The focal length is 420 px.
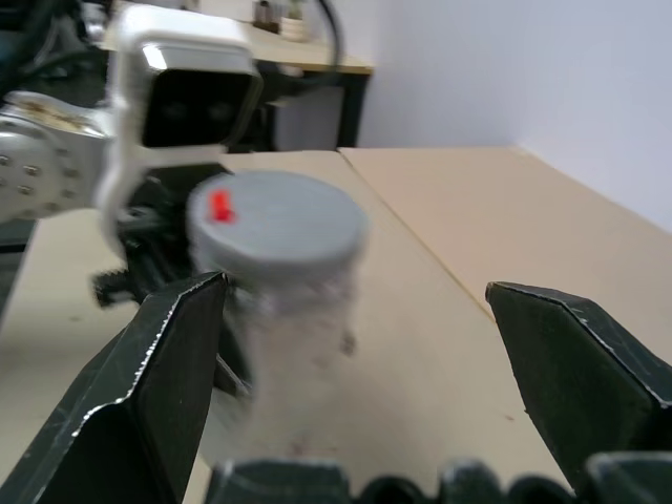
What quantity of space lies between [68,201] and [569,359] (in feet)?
0.737

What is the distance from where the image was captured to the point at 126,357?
6.2 cm

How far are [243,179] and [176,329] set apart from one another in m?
0.074

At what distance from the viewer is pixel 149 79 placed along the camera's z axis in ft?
0.442

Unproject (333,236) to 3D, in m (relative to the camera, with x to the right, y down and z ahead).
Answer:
(0.001, -0.004, 0.113)

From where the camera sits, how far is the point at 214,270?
107mm

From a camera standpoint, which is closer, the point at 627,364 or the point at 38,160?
the point at 627,364

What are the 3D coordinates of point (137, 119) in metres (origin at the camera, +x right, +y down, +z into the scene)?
(-0.069, -0.047, 0.146)

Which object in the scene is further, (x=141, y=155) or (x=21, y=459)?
(x=141, y=155)

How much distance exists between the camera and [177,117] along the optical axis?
15.2 centimetres

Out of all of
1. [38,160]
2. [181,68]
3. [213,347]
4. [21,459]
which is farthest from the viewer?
[38,160]

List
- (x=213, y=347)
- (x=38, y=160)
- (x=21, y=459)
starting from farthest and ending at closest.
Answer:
(x=38, y=160) > (x=213, y=347) > (x=21, y=459)

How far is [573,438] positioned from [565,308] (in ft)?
0.073

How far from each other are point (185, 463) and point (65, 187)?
0.600 feet

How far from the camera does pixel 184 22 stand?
0.469ft

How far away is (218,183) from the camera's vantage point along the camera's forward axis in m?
0.129

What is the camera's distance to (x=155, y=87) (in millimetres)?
137

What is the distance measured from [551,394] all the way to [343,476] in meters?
0.047

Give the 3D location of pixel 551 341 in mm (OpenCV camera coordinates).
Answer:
(41, 17, 76)

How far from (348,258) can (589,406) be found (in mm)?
62

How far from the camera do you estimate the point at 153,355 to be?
62 millimetres

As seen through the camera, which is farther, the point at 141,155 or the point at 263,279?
the point at 141,155

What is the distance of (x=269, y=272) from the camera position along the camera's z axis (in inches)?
4.09
